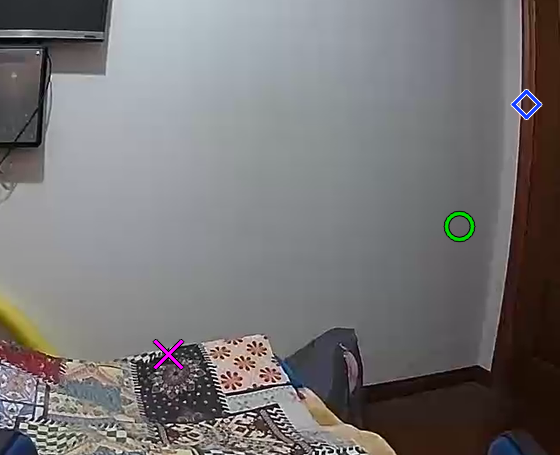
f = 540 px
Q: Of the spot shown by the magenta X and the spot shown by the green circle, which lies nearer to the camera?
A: The spot shown by the magenta X.
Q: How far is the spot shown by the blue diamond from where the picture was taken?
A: 2.12 m.
